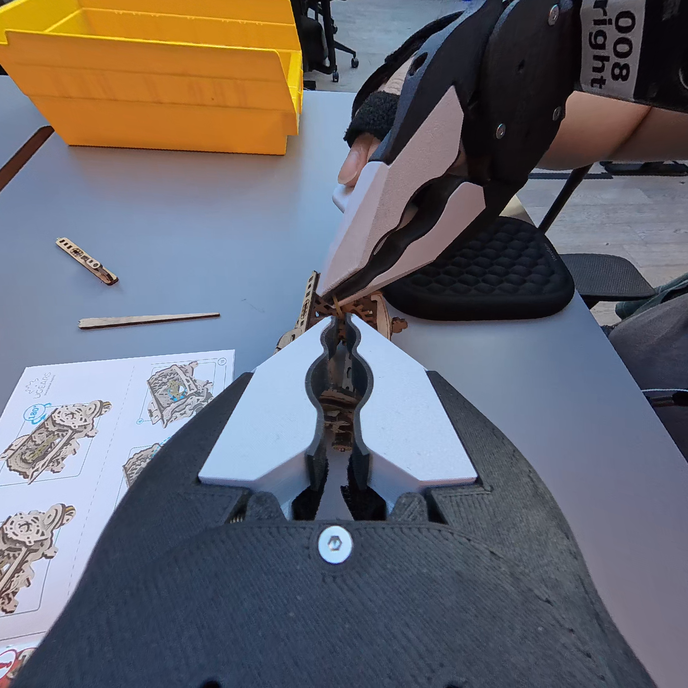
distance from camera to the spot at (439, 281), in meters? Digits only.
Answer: 0.25
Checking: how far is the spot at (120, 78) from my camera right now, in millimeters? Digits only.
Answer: 294
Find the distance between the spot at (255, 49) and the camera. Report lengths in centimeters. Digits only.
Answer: 28
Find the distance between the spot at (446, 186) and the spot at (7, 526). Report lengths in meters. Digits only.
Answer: 0.29
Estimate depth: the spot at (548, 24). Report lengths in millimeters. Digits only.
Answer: 122
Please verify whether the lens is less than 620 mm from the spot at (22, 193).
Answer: yes
